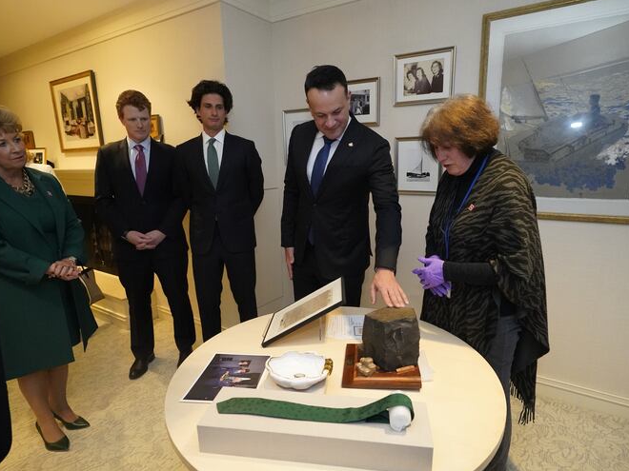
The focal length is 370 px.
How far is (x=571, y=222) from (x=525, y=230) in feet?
3.63

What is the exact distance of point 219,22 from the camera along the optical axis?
249 centimetres

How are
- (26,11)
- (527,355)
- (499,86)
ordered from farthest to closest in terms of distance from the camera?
1. (26,11)
2. (499,86)
3. (527,355)

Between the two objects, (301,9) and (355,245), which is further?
(301,9)

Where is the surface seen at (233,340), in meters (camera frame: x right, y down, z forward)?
(-0.30, 0.39, 1.37)

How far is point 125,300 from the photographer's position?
3284mm

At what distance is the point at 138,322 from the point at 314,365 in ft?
6.09

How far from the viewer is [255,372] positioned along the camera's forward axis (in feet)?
3.69

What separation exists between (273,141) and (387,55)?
3.57ft

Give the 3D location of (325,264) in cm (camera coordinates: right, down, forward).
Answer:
(6, 15, 182)

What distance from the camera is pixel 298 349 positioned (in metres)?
1.26

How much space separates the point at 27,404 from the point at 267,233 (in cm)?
187

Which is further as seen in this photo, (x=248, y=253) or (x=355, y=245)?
(x=248, y=253)

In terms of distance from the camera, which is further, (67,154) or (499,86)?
(67,154)

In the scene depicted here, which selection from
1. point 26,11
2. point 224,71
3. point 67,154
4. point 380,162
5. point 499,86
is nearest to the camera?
point 380,162

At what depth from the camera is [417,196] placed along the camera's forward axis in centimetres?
245

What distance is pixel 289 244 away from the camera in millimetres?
1986

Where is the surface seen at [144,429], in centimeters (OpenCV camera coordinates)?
(-92, 105, 203)

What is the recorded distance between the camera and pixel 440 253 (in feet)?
4.63

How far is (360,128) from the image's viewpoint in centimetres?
174

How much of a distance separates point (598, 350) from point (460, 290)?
128 cm

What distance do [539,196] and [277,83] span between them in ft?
6.67

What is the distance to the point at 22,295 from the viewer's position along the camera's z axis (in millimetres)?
1716
